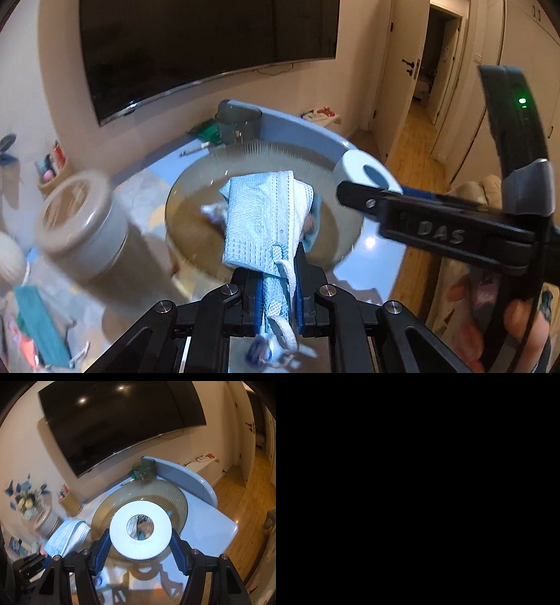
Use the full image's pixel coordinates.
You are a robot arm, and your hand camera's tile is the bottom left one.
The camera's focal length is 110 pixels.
far object the pale-blue table near (215, 529) vs the spot at pixel (48, 511) = the pale-blue table near (215, 529)
deeper of the spot at pixel (184, 420) and the spot at pixel (127, 587) = the spot at pixel (184, 420)
the spot at pixel (207, 513) distance from viewpoint = 264 mm
